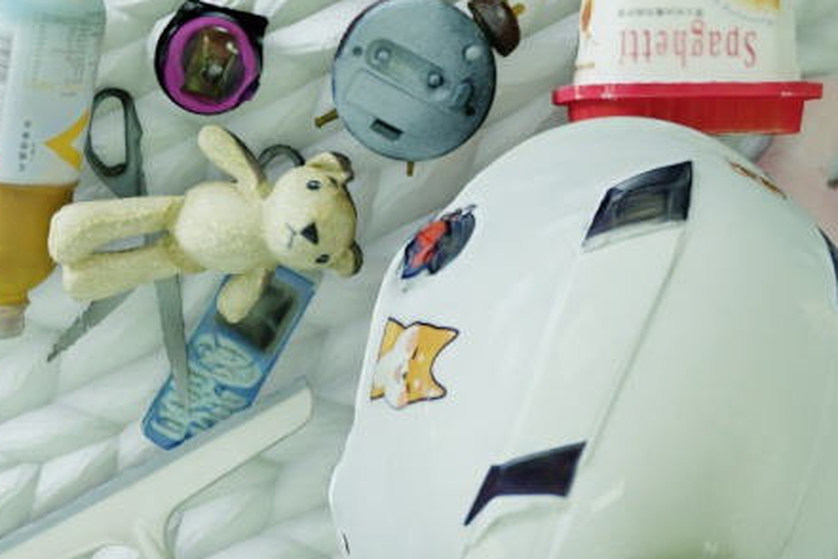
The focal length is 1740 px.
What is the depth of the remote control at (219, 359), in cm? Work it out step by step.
Opposite edges: (281, 268), (178, 444)
Physical size parallel to the image plane: about 11.0 cm
Size in the image = sqrt((281 - 178)^2 + (444 - 268)^2) = 204 px
Distance from the camera = focal length * physical size / size in the image = 1740 * 11.0 / 204 = 93.8 cm
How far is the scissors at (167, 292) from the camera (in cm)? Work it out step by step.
Opposite edges: (288, 145), (175, 422)
Physical size parallel to the image plane: about 15.8 cm
Size in the image = sqrt((288 - 175)^2 + (422 - 145)^2) = 299 px
Distance from the camera = focal length * physical size / size in the image = 1740 * 15.8 / 299 = 91.9 cm
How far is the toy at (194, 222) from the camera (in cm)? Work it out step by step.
Opposite edges: (62, 284), (352, 167)
Physical size parallel to the image plane: about 15.7 cm
Size in the image = sqrt((352 - 62)^2 + (284 - 167)^2) = 313 px
Distance from the camera = focal length * physical size / size in the image = 1740 * 15.7 / 313 = 87.3 cm
